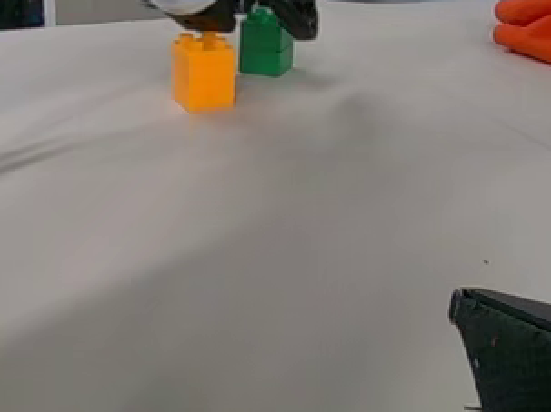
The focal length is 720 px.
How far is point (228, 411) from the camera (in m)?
0.221
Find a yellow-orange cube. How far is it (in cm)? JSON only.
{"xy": [202, 60], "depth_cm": 43.5}
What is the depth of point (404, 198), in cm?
34.8
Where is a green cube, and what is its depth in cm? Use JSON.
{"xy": [268, 46], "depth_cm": 50.4}
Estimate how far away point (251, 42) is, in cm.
50.7
